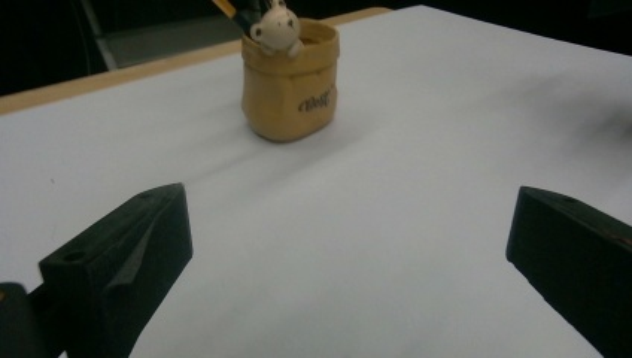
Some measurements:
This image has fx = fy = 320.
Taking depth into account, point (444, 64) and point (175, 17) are sixty-one inches apart.
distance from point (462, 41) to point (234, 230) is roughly eighteen inches
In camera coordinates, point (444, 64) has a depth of sixteen inches.
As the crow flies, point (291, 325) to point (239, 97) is ten inches.
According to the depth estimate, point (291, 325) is six inches from the camera.
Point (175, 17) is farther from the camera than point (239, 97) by forty-seven inches.
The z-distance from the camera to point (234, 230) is eight inches.
